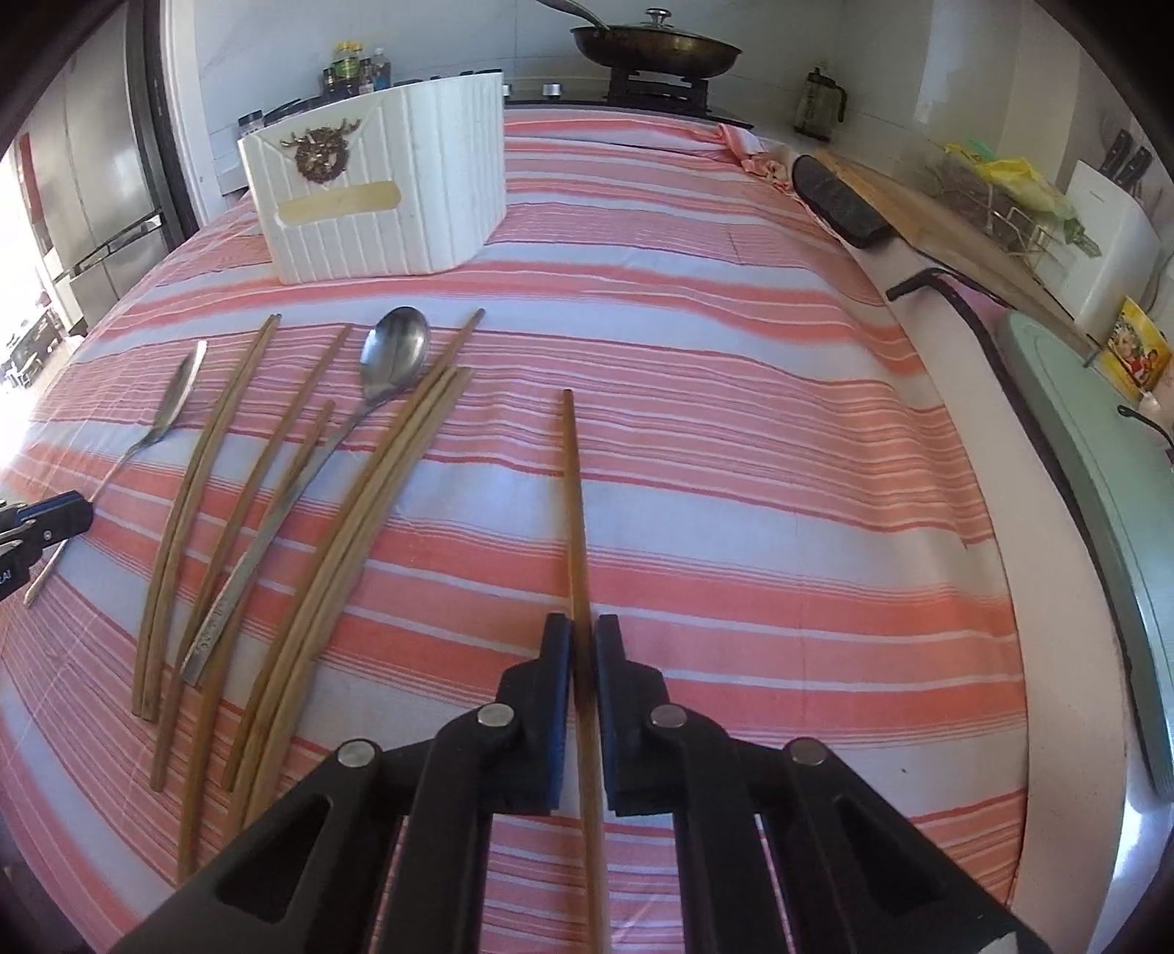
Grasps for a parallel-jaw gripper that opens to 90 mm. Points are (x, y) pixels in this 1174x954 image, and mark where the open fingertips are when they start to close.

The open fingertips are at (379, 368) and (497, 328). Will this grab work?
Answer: No

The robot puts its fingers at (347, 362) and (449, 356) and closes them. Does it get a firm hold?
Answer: Yes

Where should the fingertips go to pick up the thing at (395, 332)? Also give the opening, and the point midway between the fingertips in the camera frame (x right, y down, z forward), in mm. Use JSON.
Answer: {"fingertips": [[340, 381], [456, 338]], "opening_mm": 57, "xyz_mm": [-81, -67, 183]}

